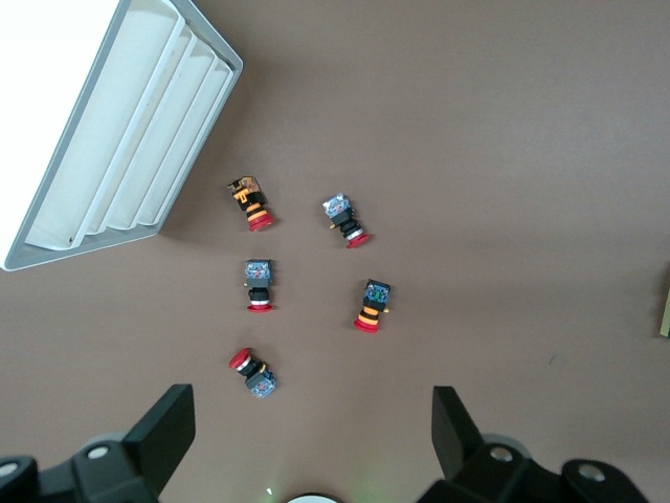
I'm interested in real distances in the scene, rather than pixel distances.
The segment joining the point at [424, 399] and the point at [402, 322] has a length of 13.8 cm.
Seen from the camera, the point at [402, 322] lies further off than the point at [175, 30] by about 27.1 cm.
The point at [82, 80] and the point at [482, 263] are 54.2 cm apart.
From the viewpoint of this photo, the point at [424, 399] is 66.2 cm away.
